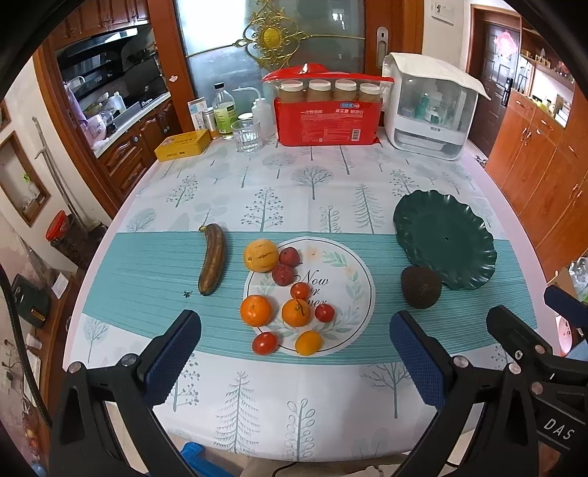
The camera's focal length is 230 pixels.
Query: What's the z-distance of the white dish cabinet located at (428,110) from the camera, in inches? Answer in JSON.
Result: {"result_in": 17.8}
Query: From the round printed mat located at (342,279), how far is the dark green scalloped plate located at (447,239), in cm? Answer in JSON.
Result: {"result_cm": 23.5}
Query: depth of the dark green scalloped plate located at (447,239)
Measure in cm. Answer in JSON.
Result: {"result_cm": 36.9}
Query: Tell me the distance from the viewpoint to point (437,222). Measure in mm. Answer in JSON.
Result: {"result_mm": 391}
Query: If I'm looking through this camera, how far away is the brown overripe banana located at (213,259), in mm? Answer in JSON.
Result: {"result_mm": 349}
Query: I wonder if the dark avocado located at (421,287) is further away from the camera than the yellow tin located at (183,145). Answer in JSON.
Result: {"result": false}
